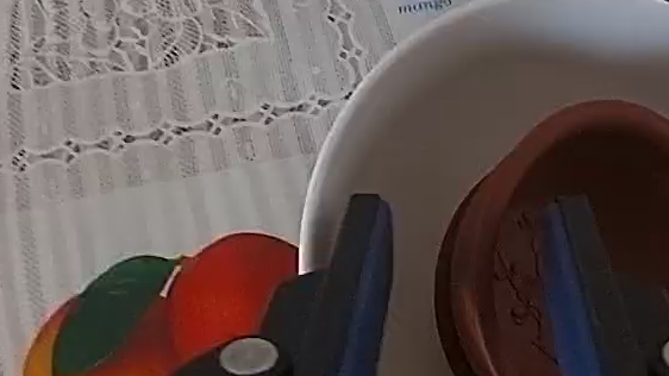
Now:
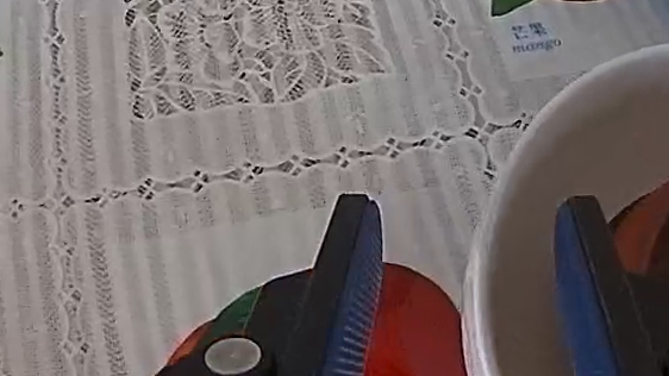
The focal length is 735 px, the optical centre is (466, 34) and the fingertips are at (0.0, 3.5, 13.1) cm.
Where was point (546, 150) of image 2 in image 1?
[407, 101]
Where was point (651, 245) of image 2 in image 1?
[509, 195]
